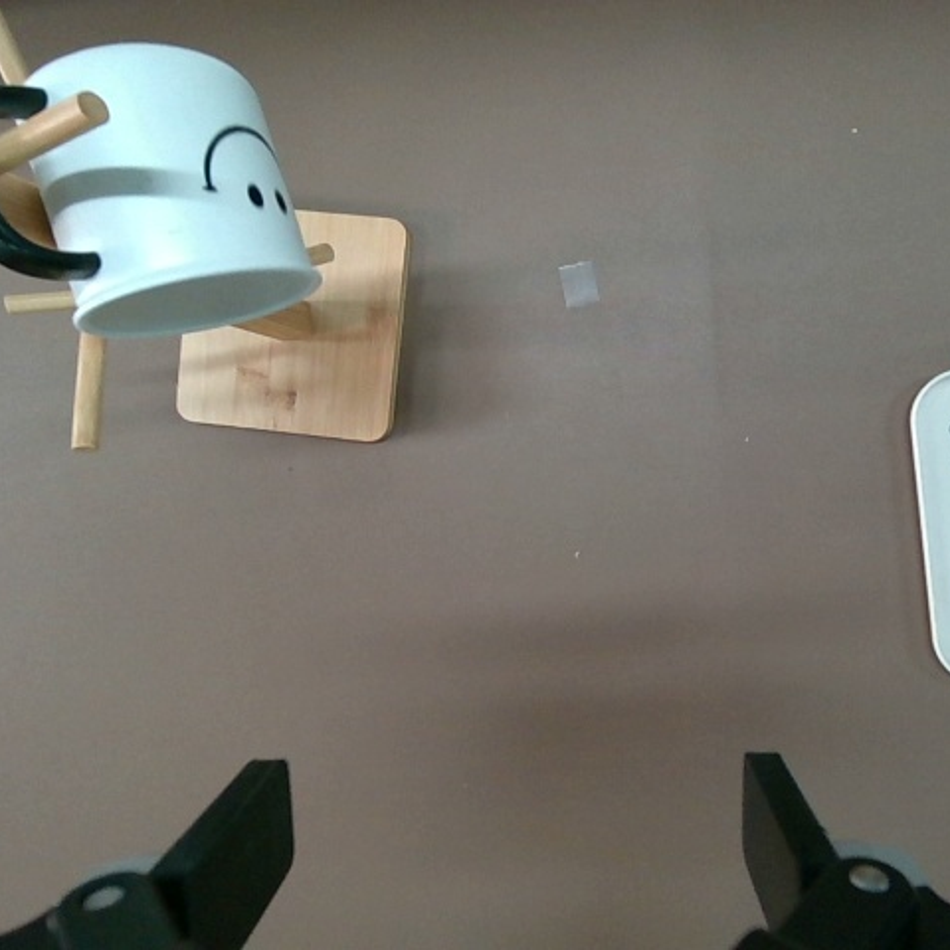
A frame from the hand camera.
Q: In which lateral direction, left or right, does the cup at (171, 212) sit relative to the gripper?
A: left
Q: up or down, gripper frame, gripper line to the black handle at (12, 103), how far
A: up 0.175 m
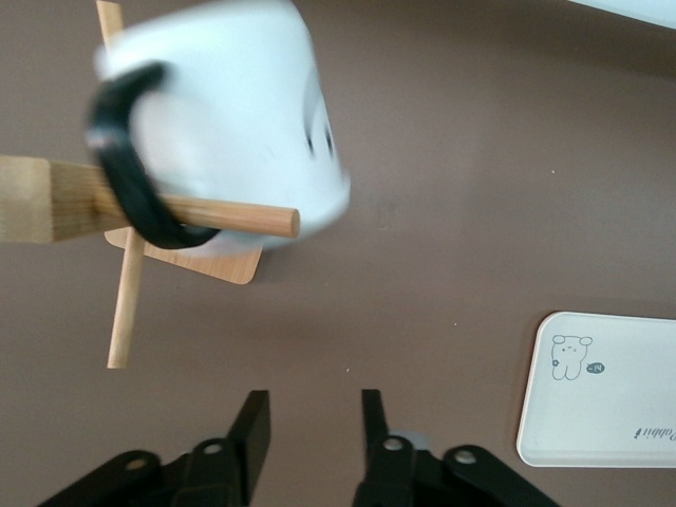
Q: In which lateral direction, left or right, does the cup at (209, 108) sit relative to the gripper?
A: left
Q: up or down, gripper frame, gripper line to the black loop handle at (109, 137), how far
A: up 0.101 m
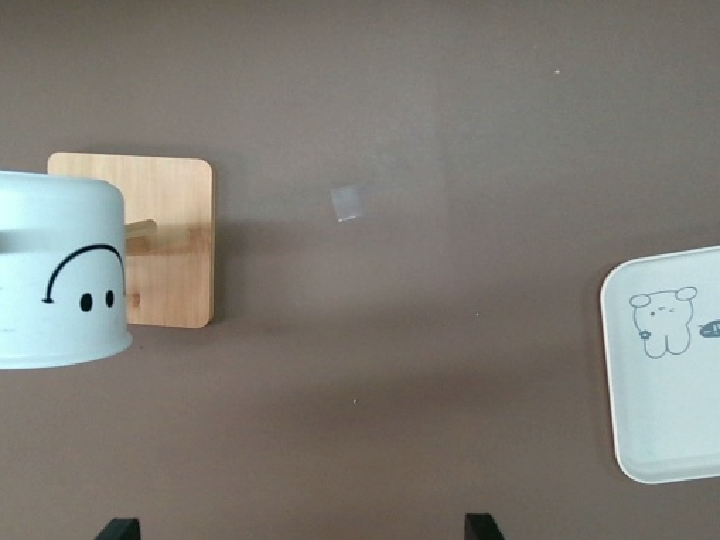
Q: In which lateral direction, left or right, does the cup at (27, 290) sit relative to the gripper?
A: left
Q: up or down, gripper frame, gripper line to the cup at (27, 290), how far
A: up 0.069 m
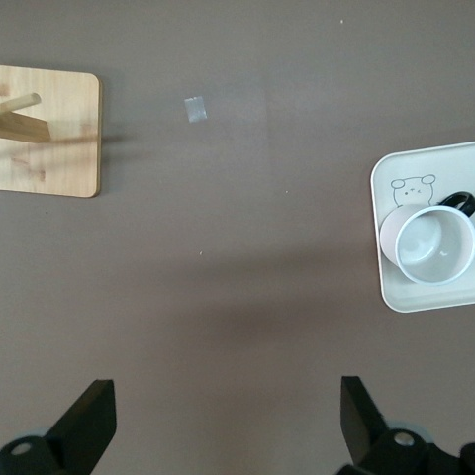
Q: In which lateral direction, left or right, does the black loop handle at (461, 200) sit relative to the gripper?
A: right
Q: up or down, gripper frame, gripper line to the cup at (430, 241), how far
A: up 0.030 m
